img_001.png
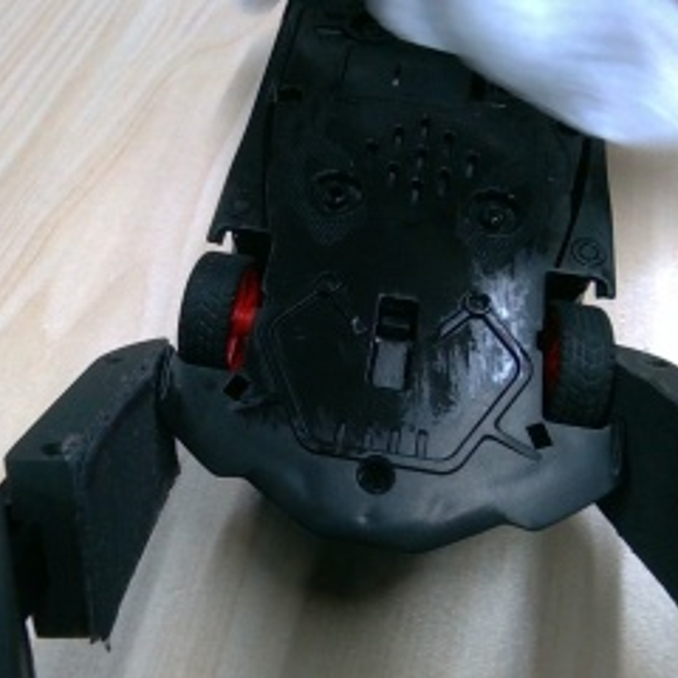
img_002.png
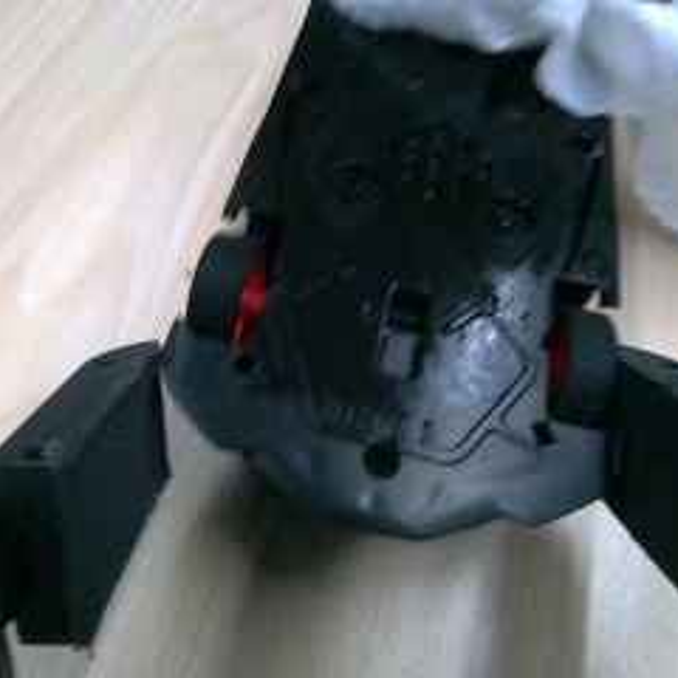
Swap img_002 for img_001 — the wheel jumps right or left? left
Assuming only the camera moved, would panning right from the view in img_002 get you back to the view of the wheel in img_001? yes
